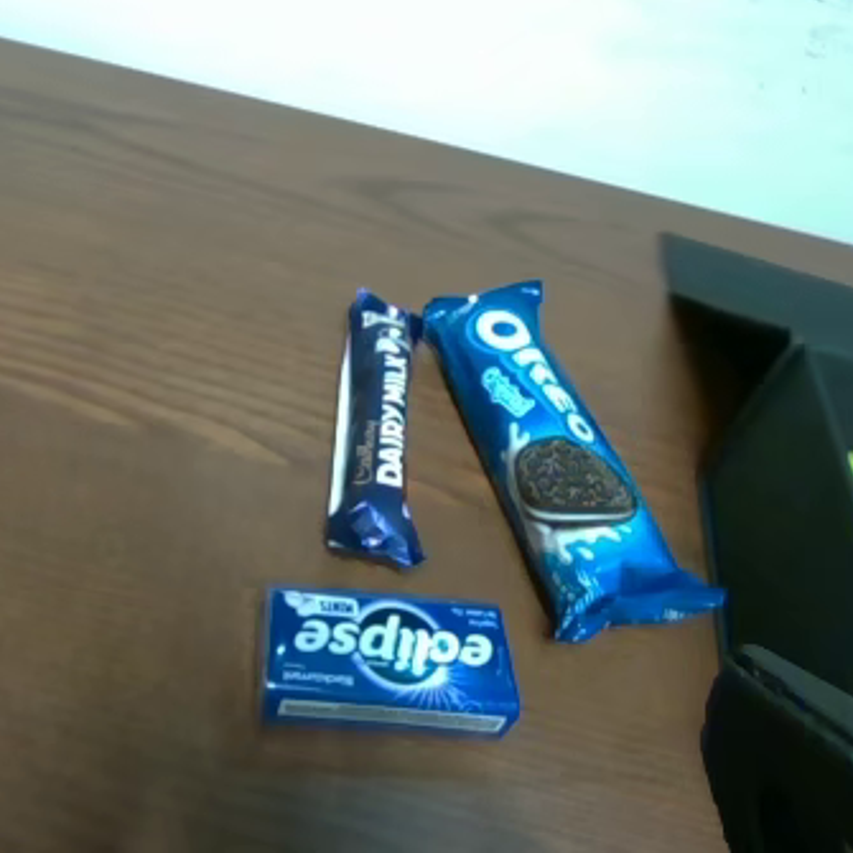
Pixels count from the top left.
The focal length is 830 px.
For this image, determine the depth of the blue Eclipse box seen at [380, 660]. 24.6 cm
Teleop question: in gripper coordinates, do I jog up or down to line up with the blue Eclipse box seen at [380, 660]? down
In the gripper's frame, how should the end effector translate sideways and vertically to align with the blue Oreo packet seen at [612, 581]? 9.6 cm right; 10.1 cm down
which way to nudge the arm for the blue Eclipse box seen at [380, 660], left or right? right
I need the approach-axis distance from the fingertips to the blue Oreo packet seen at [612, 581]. 14.5 cm
